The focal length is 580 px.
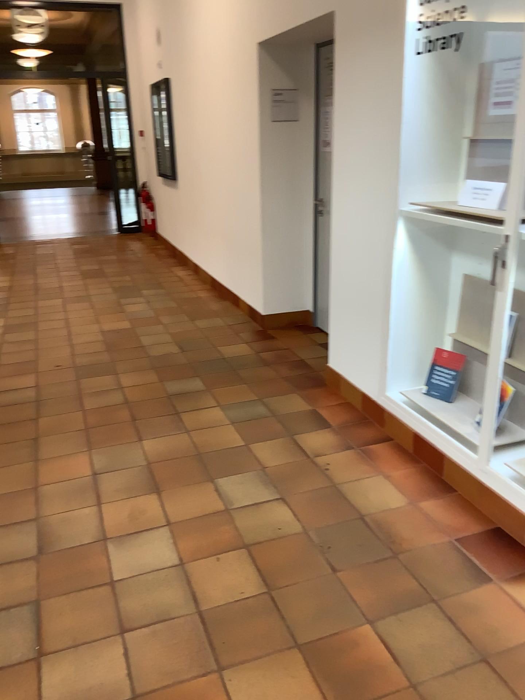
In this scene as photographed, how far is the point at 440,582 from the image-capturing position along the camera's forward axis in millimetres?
2039

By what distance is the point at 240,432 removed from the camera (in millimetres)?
3104

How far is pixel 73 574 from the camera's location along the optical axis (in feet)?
6.91

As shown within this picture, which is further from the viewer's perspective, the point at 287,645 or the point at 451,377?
the point at 451,377

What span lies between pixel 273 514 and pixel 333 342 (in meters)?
1.44

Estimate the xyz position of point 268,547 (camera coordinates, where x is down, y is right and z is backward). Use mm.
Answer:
(790, 25, -2244)

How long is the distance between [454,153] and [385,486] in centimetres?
161

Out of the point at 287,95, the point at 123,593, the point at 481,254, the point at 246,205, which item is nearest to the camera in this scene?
the point at 123,593

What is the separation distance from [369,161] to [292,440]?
150cm

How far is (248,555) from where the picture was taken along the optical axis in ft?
7.20

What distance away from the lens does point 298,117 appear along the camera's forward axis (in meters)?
4.25

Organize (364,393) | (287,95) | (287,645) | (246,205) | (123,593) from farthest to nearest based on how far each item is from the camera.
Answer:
(246,205) > (287,95) > (364,393) > (123,593) > (287,645)

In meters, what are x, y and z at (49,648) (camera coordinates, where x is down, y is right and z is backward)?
(0.95, -0.66, -1.81)

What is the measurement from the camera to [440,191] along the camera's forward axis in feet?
9.20

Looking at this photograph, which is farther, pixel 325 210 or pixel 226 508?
pixel 325 210

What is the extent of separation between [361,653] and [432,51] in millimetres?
2415

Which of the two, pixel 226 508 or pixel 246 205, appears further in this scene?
pixel 246 205

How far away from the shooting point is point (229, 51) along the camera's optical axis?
4922 mm

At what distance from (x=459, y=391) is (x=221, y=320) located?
2501 millimetres

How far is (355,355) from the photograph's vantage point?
3400 mm

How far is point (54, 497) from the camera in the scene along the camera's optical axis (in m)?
2.55

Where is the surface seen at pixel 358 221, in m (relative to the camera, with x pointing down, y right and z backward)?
(-0.66, 0.53, -3.19)

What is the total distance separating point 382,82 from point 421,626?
235 centimetres
